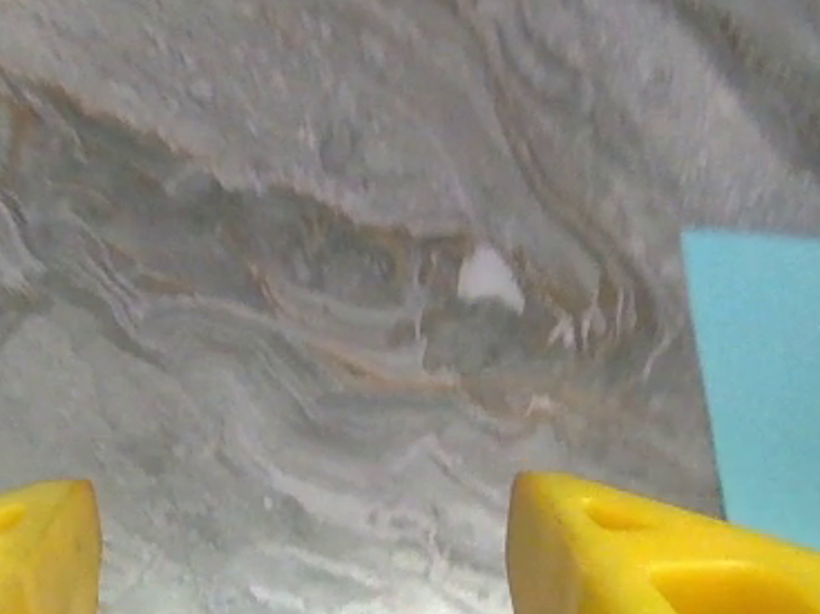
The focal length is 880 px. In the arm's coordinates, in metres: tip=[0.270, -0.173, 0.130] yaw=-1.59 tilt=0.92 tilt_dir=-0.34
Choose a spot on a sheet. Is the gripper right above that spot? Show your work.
Sheet: pixel (814, 373)
Where the gripper would land: (100, 548)
Error right in the picture ≈ 0.223 m
Error up in the picture ≈ 0.055 m
Picture right, in the arm's axes = (cos(yaw), sin(yaw)) = (cos(-1.59), sin(-1.59)) = (-0.019, -1.000)
Picture up, in the arm's axes = (-sin(yaw), cos(yaw)) = (1.000, -0.019)
Move = error right × picture right + error up × picture up = 0.223 × (-0.019, -1.000) + 0.055 × (1.000, -0.019) = (0.051, -0.224) m
Target = tip + move = (0.270, -0.173) + (0.051, -0.224) = (0.321, -0.397) m
Length of the move = √(0.051² + (-0.224)²) = 0.230 m
Lined up (within 0.02 m)? 0.230 ≥ 0.02, so no
